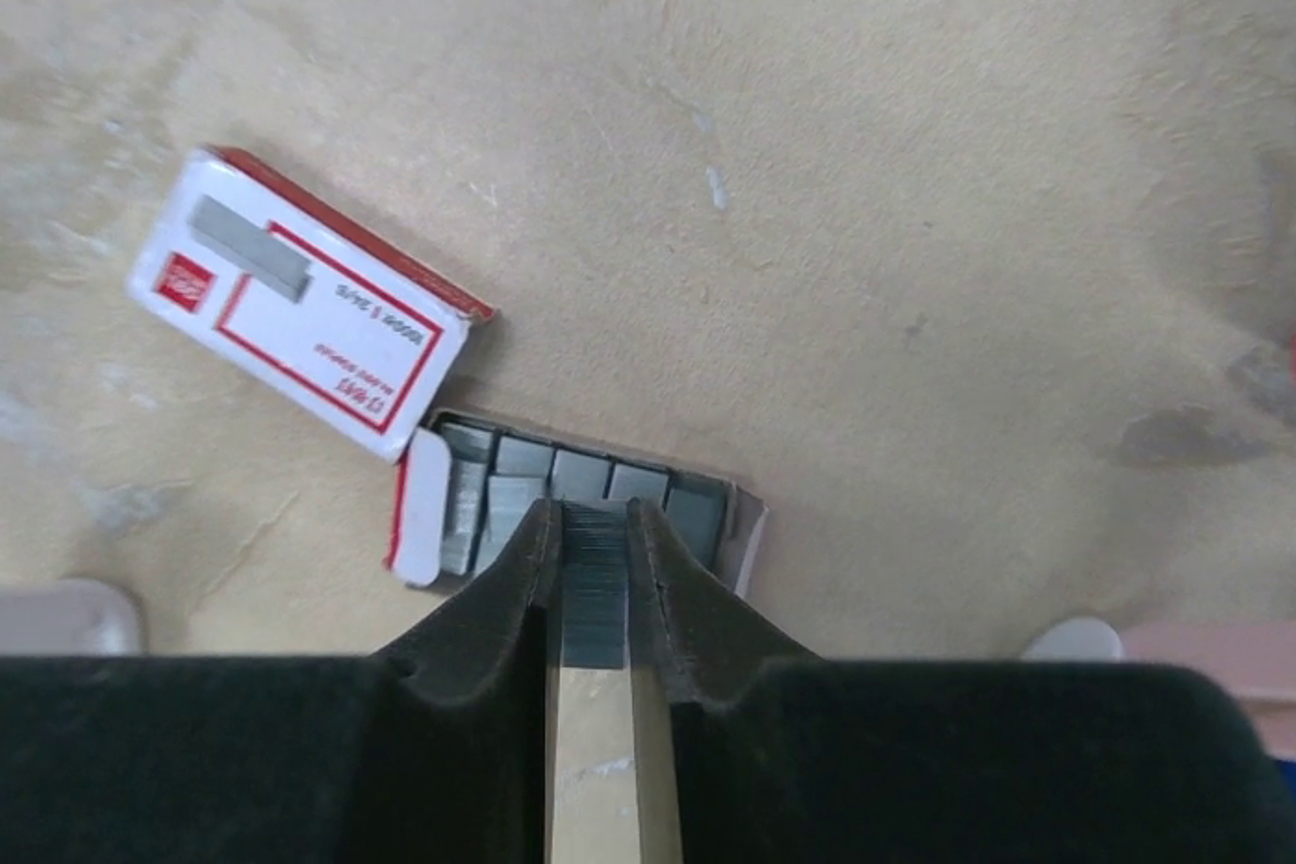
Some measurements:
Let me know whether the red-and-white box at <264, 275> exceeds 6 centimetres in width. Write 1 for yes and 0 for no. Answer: 0
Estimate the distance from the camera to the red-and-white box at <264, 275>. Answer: Around 16.8 centimetres.
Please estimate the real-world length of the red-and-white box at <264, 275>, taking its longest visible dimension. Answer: I'd say 6.7 centimetres.
